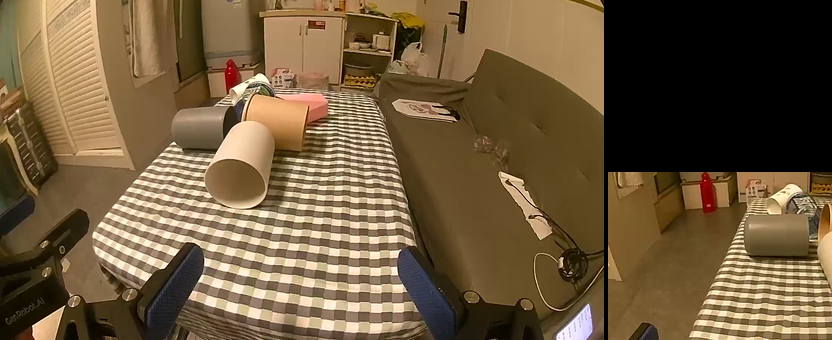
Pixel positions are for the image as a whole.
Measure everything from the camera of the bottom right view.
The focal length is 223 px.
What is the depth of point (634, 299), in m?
1.07
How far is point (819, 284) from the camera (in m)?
0.31
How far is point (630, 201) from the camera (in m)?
1.28
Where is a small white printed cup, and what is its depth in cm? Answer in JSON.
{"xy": [783, 198], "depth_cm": 49.4}
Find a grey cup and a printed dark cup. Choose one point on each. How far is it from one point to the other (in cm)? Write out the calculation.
Grey cup: at (778, 236), depth ≈ 34.5 cm
Printed dark cup: at (803, 205), depth ≈ 41.1 cm
Gap across the image ≈ 9.1 cm
Depth gap = 41.1 − 34.5 = 6.6 cm
Total distance = √(gap across the image² + depth gap²) = √(9.1² + 6.6²) = 11.2 cm
